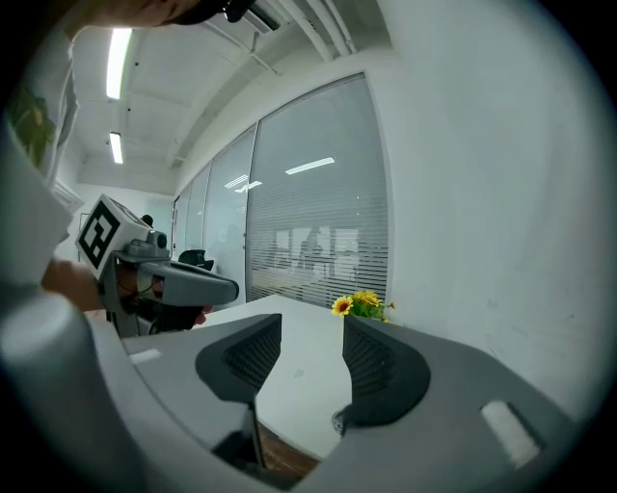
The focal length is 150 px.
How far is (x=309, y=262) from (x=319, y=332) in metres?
0.414

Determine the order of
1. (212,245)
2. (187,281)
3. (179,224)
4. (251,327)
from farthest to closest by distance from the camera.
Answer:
(179,224), (212,245), (187,281), (251,327)

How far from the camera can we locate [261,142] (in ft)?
3.702

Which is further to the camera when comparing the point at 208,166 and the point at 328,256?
the point at 208,166

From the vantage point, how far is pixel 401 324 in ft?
1.806

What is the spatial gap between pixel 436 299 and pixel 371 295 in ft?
0.978

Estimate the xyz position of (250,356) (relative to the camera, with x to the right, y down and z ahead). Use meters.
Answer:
(-0.032, 0.060, 0.063)

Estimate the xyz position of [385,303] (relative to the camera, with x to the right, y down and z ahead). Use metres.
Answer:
(0.346, 0.277, 0.601)

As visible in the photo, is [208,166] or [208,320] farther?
[208,166]

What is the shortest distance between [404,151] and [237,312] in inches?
44.51

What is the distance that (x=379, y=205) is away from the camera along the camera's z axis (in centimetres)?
65.0

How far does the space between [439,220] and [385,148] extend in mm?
430

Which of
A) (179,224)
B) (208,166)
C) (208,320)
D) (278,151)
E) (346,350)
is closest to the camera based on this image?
(346,350)

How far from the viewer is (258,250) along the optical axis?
109.0cm

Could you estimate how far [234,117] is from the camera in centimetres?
145.3

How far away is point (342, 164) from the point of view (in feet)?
2.441

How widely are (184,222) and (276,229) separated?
2.699 m

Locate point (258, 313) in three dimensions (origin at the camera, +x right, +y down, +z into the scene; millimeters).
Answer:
(-258, 350, 669)

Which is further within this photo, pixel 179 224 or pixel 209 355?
pixel 179 224

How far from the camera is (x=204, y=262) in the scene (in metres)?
1.337

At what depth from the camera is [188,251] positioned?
117.1 cm

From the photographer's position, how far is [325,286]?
798 mm

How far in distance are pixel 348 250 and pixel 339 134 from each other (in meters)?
0.700
